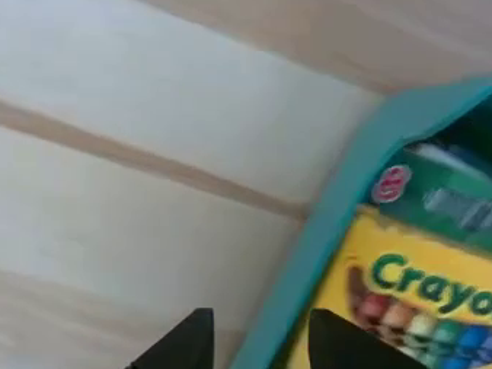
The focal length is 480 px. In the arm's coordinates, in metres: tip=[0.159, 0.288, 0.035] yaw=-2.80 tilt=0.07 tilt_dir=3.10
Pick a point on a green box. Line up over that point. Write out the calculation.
Green box: at (479, 212)
Spot straight below the gripper: (241, 247)
Offset right in the picture ~ 0.057 m
Offset up in the picture ~ 0.021 m
Picture right, in the arm's axes = (cos(yaw), sin(yaw)) = (cos(-2.80), sin(-2.80)) = (-0.942, -0.335)
Picture up, in the arm's axes = (-sin(yaw), cos(yaw)) = (0.335, -0.942)
Move = offset right * picture right + offset up * picture up = 0.057 * (-0.942, -0.335) + 0.021 * (0.335, -0.942) = (-0.047, -0.039) m
New position = tip + move = (0.159, 0.288) + (-0.047, -0.039) = (0.112, 0.249) m
Length of the move = sqrt((-0.047)**2 + (-0.039)**2) = 0.061 m
Lined up to begin with (within 0.02 m)? 0.061 >= 0.02, so no
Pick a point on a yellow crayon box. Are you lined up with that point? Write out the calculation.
Yellow crayon box: at (435, 346)
Spot straight below the gripper: (241, 247)
Offset right in the picture ~ 0.048 m
Offset up in the picture ~ -0.013 m
Picture right, in the arm's axes = (cos(yaw), sin(yaw)) = (cos(-2.80), sin(-2.80)) = (-0.942, -0.335)
Picture up, in the arm's axes = (-sin(yaw), cos(yaw)) = (0.335, -0.942)
Move = offset right * picture right + offset up * picture up = 0.048 * (-0.942, -0.335) + (-0.013) * (0.335, -0.942) = (-0.050, -0.004) m
New position = tip + move = (0.159, 0.288) + (-0.050, -0.004) = (0.109, 0.284) m
Length of the move = sqrt((-0.050)**2 + (-0.004)**2) = 0.050 m
Lined up (within 0.02 m)? 0.050 >= 0.02, so no
